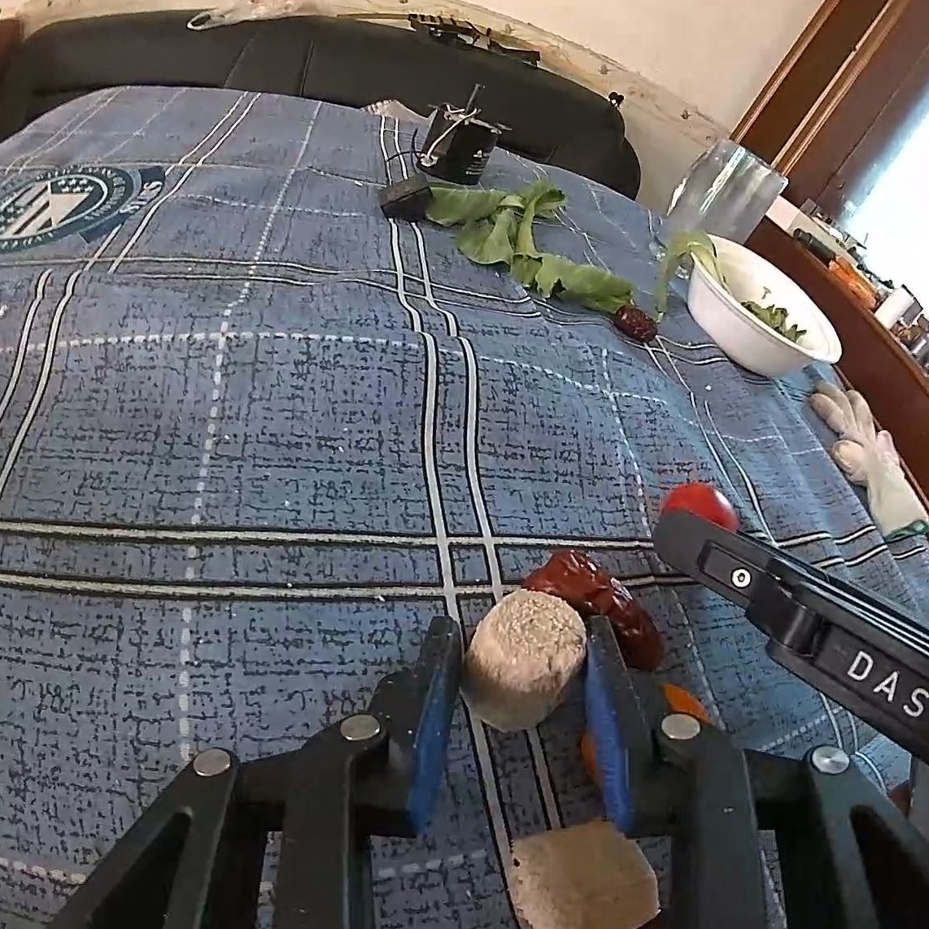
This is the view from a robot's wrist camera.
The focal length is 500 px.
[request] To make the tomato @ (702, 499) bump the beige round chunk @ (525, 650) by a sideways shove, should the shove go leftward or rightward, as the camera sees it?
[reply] leftward
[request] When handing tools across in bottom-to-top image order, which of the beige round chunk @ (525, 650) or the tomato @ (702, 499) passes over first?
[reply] the beige round chunk
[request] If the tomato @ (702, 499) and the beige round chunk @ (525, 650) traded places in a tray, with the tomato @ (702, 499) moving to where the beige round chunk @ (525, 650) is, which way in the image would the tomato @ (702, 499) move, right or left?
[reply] left
